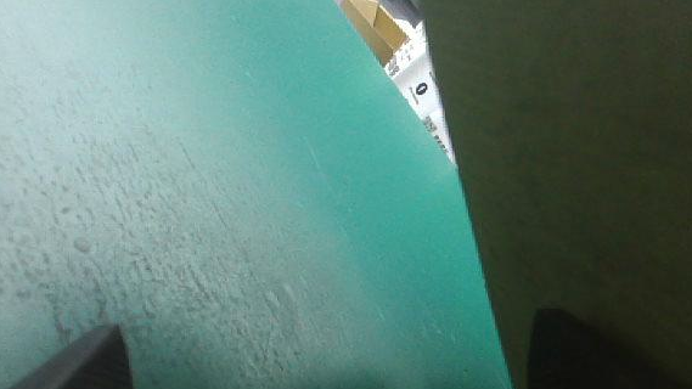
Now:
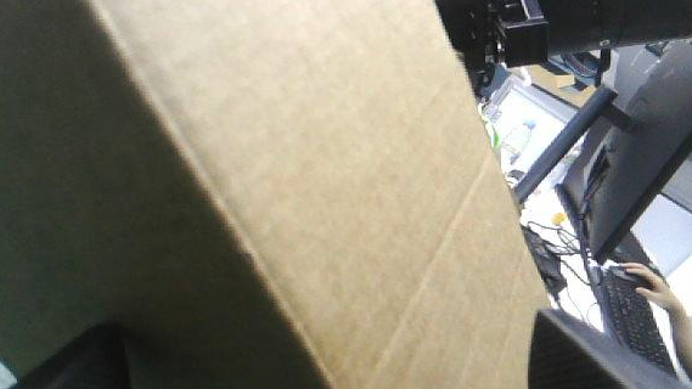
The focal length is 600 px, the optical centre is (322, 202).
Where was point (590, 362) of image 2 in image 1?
on the gripper
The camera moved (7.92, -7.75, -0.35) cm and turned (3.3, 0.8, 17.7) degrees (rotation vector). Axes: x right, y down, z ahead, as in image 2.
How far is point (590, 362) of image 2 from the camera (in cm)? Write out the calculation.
Same point in image 1: it moves with the camera, so can't triangulate
Estimated depth ≈ 9.5 cm
